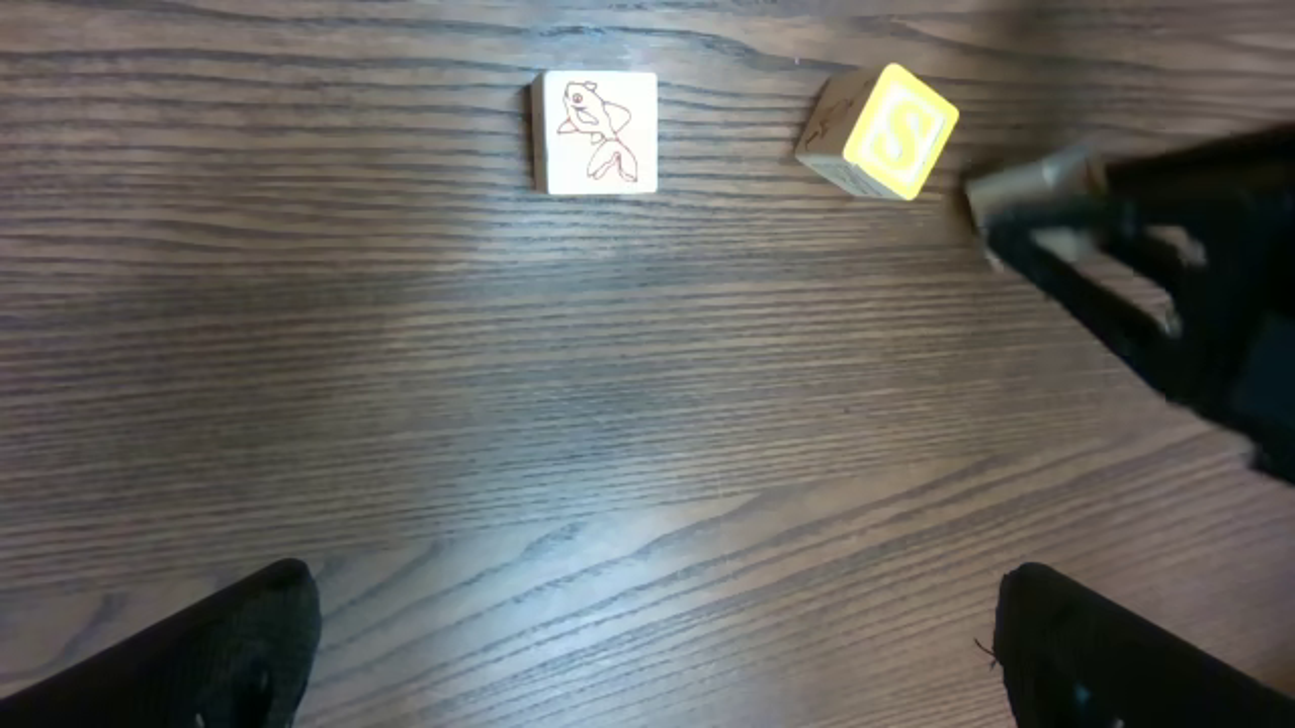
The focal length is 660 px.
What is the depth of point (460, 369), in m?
0.205
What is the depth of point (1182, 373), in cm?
17.4
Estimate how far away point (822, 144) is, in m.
0.200
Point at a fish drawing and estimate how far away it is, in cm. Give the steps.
Pixel: (597, 132)
Edge pixels: (557, 131), (620, 131)
Size in the image = 620 - 557 = 63 px
Real size ≈ 1.6 cm
Distance from the camera = focal length · real size / size in the image = 660 · 1.6 / 63 = 16.8 cm
